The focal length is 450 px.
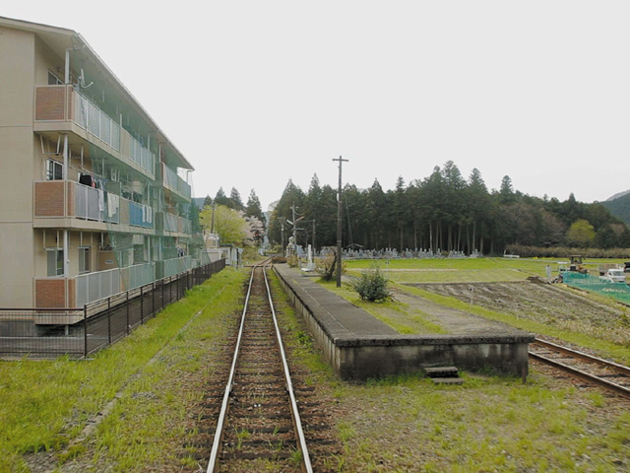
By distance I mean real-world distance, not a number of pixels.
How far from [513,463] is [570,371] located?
433 cm

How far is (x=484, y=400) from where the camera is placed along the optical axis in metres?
6.80

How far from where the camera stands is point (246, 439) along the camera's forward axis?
5377mm

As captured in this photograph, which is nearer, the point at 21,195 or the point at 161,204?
the point at 21,195

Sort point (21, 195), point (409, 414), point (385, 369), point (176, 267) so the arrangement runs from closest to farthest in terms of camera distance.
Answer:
point (409, 414), point (385, 369), point (21, 195), point (176, 267)

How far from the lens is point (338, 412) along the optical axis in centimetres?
628

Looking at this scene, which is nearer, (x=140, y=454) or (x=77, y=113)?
(x=140, y=454)

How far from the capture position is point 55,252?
13.8 meters

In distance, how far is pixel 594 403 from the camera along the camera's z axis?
6.79 m

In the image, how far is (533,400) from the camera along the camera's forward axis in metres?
6.83

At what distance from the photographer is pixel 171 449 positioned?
16.9 ft

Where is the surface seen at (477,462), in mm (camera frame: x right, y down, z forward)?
(1751, 2431, 4891)

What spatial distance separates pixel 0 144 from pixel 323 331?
409 inches

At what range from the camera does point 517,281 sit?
43.3m

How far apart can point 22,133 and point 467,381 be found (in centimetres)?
1283

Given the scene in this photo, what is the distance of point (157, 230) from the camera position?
23684mm

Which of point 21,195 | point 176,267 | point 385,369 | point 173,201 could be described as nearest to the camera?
point 385,369

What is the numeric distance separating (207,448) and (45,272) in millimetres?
10294

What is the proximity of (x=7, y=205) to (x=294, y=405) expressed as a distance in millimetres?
10730

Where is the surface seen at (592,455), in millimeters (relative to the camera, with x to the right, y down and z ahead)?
(3083, 2438, 5083)

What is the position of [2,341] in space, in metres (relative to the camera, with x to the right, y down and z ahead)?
(-7.52, 2.52, 10.73)

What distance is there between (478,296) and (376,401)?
27551 mm
